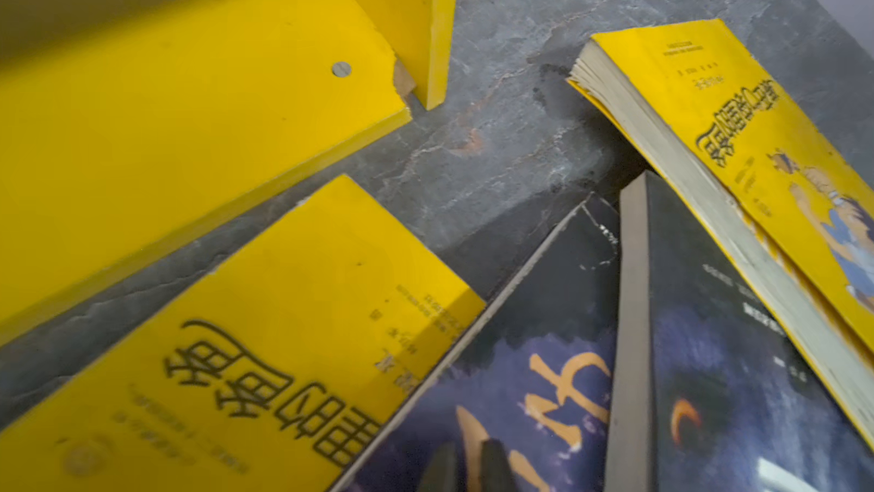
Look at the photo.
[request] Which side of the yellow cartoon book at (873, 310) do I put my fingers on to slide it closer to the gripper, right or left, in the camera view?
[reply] right
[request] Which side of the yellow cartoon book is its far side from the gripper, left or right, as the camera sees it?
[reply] right
